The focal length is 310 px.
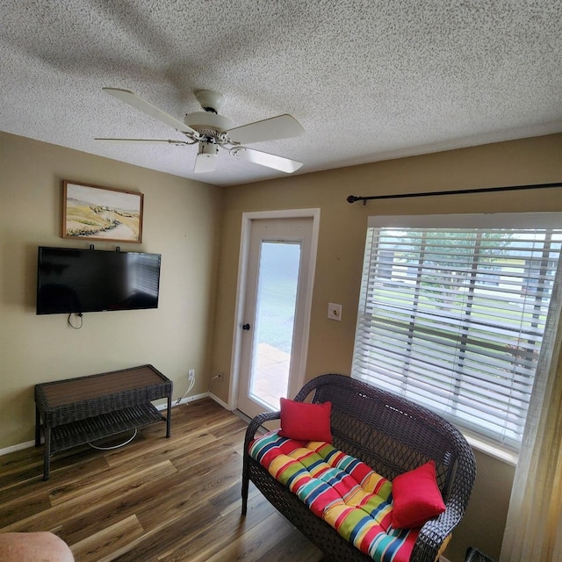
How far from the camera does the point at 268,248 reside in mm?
3088

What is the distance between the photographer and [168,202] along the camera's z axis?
309 cm

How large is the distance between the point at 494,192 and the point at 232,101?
1475mm

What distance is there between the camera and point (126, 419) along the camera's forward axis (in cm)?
268

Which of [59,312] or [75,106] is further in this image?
[59,312]

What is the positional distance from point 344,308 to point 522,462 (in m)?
1.29

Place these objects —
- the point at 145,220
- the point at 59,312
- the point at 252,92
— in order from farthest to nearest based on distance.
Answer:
1. the point at 145,220
2. the point at 59,312
3. the point at 252,92

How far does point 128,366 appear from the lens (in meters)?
3.01

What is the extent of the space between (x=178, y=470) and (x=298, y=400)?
1122mm

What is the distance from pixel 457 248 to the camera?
1819mm

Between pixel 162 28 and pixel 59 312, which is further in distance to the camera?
pixel 59 312

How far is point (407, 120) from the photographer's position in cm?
155

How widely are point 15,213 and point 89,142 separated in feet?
2.51

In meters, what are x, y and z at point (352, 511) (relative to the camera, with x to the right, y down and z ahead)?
(0.36, 1.16, 1.55)

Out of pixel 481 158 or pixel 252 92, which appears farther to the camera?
pixel 481 158

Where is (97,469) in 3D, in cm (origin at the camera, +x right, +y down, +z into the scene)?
(-140, 144, 235)

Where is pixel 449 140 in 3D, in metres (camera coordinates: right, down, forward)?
(0.96, -0.80, 1.76)

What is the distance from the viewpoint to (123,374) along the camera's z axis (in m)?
2.86

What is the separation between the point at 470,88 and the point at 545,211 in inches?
30.7

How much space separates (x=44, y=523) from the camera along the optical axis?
186 centimetres

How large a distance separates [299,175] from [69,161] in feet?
6.17

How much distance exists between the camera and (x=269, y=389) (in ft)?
10.1

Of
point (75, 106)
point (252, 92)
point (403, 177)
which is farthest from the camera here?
point (403, 177)
